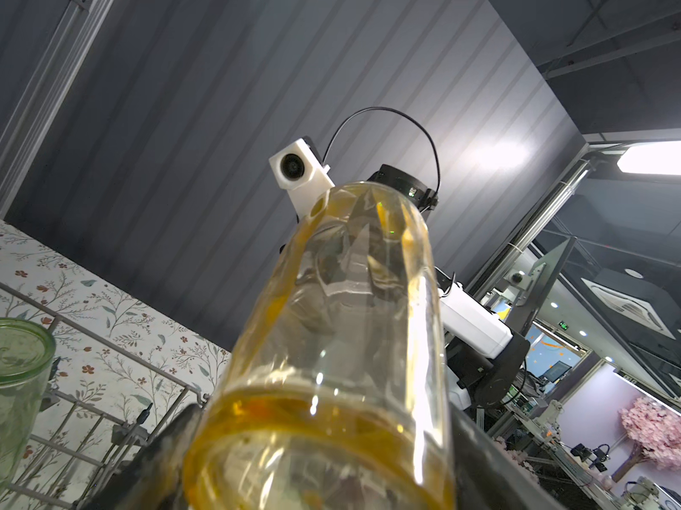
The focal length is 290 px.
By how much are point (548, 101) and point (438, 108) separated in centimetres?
28.2

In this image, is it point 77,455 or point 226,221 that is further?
point 226,221

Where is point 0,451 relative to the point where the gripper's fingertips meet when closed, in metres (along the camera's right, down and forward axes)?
(-0.263, 0.096, 0.110)

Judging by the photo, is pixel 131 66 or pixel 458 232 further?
pixel 458 232

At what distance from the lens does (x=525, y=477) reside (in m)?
0.069

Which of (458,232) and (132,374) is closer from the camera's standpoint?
(132,374)

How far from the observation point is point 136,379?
45.3 centimetres

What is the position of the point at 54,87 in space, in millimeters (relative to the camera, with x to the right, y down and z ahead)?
(-535, -293, 491)

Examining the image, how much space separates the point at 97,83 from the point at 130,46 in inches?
3.69

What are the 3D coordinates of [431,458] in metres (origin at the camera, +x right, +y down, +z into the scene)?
(0.020, 0.042, 0.065)

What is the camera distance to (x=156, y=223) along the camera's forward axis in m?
0.603

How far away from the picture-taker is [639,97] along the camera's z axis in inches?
93.29

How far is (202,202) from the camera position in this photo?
2.012 ft

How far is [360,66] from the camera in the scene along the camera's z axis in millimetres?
610

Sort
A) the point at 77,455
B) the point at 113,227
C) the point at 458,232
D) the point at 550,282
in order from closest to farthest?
the point at 77,455, the point at 113,227, the point at 550,282, the point at 458,232

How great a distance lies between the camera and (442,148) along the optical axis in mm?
699

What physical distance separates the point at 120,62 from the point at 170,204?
26.1cm

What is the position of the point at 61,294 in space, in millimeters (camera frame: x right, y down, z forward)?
(-500, 67, 472)

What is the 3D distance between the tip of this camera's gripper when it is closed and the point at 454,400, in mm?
384

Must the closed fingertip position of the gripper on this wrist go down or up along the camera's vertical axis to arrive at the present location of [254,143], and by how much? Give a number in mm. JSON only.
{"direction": "up", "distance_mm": 275}

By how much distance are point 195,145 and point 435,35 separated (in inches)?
21.88

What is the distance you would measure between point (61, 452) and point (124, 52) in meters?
0.620

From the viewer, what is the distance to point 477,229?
0.782 metres

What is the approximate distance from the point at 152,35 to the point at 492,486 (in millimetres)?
739

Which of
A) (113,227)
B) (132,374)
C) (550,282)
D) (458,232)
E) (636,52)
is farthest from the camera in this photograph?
(636,52)

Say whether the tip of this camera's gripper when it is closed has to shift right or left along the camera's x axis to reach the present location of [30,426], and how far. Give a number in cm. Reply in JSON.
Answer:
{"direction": "left", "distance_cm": 25.9}

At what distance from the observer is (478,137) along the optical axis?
28.01 inches
